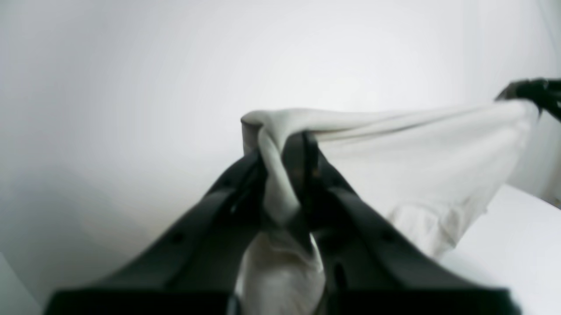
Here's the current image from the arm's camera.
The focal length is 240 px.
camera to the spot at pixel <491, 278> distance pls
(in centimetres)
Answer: Maybe 53.0 centimetres.
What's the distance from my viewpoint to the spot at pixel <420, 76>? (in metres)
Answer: Roughly 0.606 metres from the viewpoint.
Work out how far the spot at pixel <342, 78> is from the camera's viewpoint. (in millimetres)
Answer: Roughly 545 millimetres.
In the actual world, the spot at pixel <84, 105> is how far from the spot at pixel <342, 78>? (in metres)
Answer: That's roughly 0.507 metres.
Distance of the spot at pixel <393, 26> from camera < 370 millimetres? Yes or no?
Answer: No
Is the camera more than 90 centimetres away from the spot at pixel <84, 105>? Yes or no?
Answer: No
